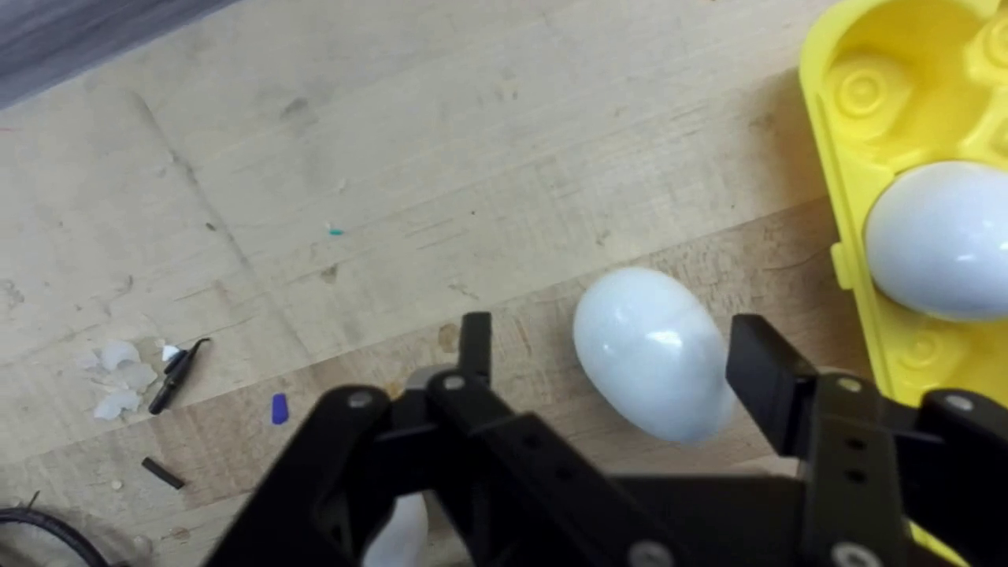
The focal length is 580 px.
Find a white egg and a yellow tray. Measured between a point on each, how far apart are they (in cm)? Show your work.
White egg: pixel (649, 341), depth ≈ 18.2 cm
Yellow tray: pixel (904, 57), depth ≈ 18.3 cm
Difference across the image ≈ 12.1 cm
Depth difference = 18.3 - 18.2 = 0.1 cm
Total distance = √(difference across the image² + depth difference²) = √(12.1² + 0.1²) = 12.1 cm
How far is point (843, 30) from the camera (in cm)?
16.5
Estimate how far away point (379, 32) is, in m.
0.206
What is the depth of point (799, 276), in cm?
21.0
